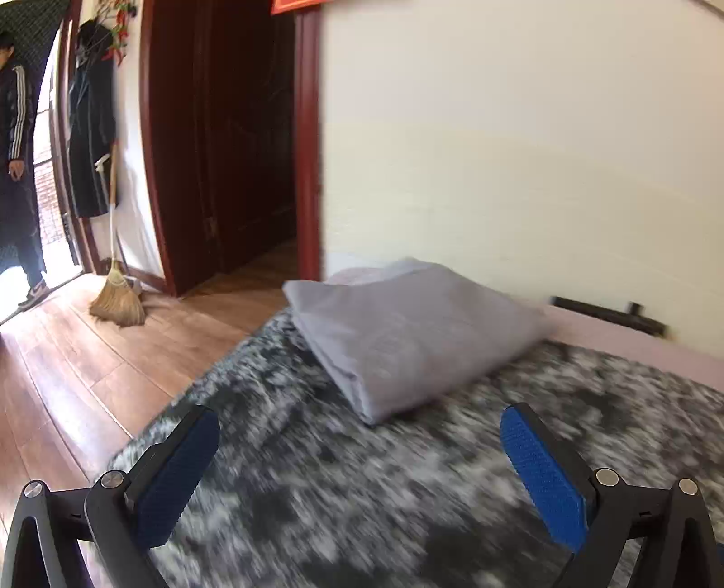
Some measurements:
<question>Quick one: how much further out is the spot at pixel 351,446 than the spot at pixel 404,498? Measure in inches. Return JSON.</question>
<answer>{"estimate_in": 2.0}</answer>
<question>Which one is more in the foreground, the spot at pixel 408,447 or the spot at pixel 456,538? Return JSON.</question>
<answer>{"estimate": "spot at pixel 456,538"}</answer>
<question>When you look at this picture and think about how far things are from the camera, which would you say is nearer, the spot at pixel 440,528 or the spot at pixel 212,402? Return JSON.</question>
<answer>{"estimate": "spot at pixel 440,528"}</answer>
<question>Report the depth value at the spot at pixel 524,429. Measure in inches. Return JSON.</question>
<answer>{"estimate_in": 3.3}</answer>
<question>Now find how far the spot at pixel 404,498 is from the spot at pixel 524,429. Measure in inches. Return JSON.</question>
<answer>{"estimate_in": 7.9}</answer>
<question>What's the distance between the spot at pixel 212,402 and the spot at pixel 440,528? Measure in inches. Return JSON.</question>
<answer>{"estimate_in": 12.2}</answer>
